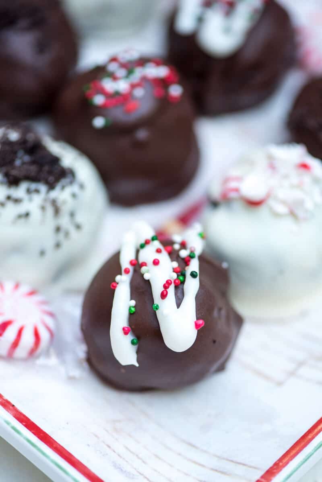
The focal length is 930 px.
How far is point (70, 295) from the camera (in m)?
0.25
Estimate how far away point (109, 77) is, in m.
0.27
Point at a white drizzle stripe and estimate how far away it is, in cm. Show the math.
Location: (122, 307)
Opposite edges: (121, 364), (126, 233)
Size in the image = √((126 - 121)² + (364 - 233)²) = 131 px
Real size ≈ 2.9 cm
Distance from the camera = focal length × real size / size in the image = 930 × 2.9 / 131 = 20.6 cm
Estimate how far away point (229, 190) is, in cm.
24.0
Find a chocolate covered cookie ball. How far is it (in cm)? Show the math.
Location: (158, 313)
Opposite edges: (138, 389), (193, 226)
Size in the image = √((193 - 138)² + (389 - 226)²) = 172 px
Real size ≈ 3.9 cm
Distance from the camera = focal length × real size / size in the image = 930 × 3.9 / 172 = 21.1 cm
